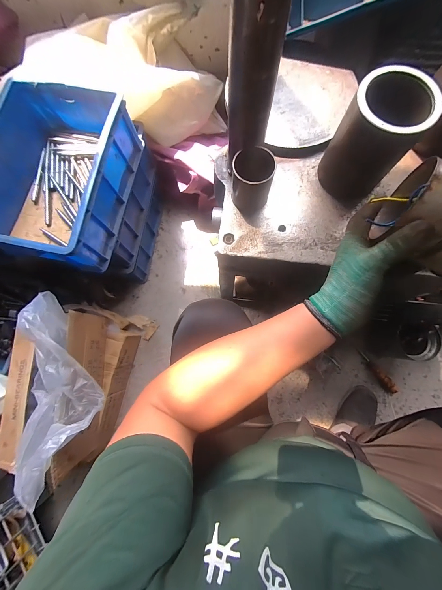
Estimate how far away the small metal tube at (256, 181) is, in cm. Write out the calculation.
Edge pixels: (254, 147), (252, 215)
Actual span ≈ 12.0 cm
Span in the image = √((254 − 252)² + (215 − 147)²) = 68 px
Focal length ≈ 240 px
Depth = focal length × actual span ÷ span in the image = 240 × 12.0 ÷ 68 = 42.4 cm
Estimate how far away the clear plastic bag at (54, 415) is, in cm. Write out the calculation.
Edge pixels: (37, 295), (33, 510)
Actual span ≈ 45.1 cm
Span in the image = √((37 − 33)² + (510 − 295)²) = 215 px
Depth = focal length × actual span ÷ span in the image = 240 × 45.1 ÷ 215 = 50.3 cm
